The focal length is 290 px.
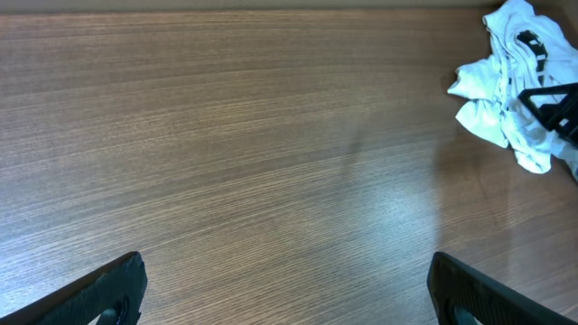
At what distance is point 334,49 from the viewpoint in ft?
1.387

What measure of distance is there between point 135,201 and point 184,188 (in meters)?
0.048

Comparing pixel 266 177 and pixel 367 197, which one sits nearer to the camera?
pixel 266 177

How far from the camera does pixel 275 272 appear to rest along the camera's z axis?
300 millimetres

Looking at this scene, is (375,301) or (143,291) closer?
(143,291)

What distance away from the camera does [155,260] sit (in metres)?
0.273

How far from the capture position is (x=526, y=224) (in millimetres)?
417

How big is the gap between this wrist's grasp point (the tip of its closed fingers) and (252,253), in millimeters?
216

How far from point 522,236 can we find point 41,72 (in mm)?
626

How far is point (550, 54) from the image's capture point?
534mm

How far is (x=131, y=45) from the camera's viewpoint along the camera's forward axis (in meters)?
0.336

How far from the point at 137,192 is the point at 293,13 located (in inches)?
12.62

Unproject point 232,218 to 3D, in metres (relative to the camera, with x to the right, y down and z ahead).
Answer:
(-0.059, 0.057, 0.306)

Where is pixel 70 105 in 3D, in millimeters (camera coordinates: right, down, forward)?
(-224, -59, 297)

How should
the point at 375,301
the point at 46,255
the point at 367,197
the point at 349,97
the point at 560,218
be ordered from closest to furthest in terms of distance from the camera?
the point at 46,255 < the point at 375,301 < the point at 367,197 < the point at 349,97 < the point at 560,218

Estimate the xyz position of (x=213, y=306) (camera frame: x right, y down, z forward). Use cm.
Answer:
(-7.1, 13.5, 27.4)

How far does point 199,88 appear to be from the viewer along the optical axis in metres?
0.343

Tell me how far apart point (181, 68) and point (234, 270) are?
0.777 ft

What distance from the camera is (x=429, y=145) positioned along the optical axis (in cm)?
41.4

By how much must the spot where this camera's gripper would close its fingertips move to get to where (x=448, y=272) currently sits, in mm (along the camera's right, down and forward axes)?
(47, -2, -11)

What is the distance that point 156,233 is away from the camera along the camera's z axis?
281mm

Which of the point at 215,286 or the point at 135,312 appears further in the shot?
the point at 215,286

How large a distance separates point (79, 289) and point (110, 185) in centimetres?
24.9

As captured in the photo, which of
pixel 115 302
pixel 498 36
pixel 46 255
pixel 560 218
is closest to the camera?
pixel 115 302

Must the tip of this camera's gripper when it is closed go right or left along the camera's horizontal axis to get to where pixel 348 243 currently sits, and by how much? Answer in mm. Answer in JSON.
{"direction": "right", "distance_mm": 67}

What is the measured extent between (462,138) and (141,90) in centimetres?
44.1

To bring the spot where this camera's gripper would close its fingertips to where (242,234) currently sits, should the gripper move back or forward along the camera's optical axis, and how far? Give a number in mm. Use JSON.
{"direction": "forward", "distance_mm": 208}
